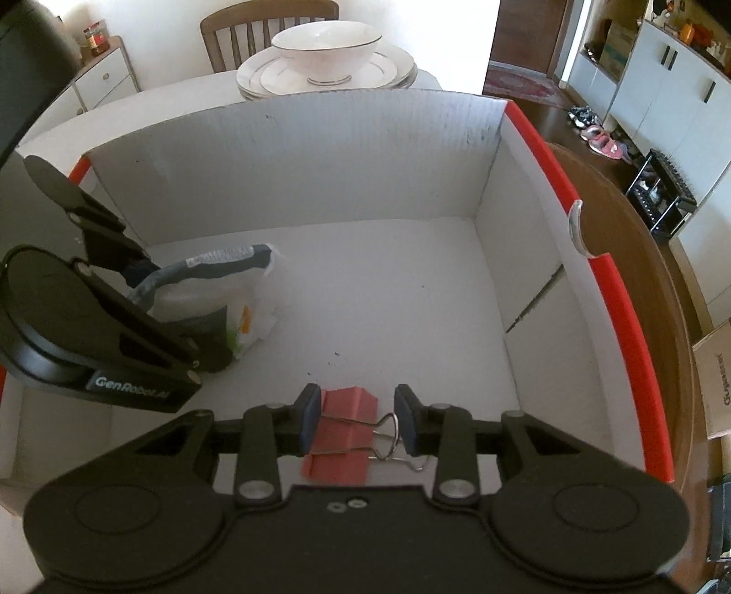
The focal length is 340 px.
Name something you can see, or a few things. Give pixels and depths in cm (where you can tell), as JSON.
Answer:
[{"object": "red binder clip", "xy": [346, 411], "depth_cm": 16.7}, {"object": "box floor", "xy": [389, 297], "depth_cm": 22.3}, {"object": "wooden chair", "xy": [268, 11]}]

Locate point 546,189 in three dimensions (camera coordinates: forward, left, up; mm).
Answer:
(141, -92, 59)

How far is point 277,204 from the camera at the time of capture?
23.0 cm

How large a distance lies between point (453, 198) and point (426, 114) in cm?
7.6

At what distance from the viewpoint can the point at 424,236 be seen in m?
0.246

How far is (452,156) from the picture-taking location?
0.658ft

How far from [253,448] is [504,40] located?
305.6 centimetres

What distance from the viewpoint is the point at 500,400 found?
0.189 metres

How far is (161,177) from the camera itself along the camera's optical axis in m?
0.190

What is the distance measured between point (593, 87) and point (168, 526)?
2890mm

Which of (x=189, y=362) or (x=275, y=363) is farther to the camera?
(x=275, y=363)

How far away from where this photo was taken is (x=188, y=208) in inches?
8.66

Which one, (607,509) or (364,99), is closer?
(607,509)

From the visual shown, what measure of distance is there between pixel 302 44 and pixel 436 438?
1.253 feet

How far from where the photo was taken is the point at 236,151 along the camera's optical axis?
0.610ft

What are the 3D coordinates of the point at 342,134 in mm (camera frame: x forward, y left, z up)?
(184, 9, 105)

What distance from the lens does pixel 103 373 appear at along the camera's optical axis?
7.8 cm

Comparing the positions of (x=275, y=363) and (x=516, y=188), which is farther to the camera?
(x=275, y=363)
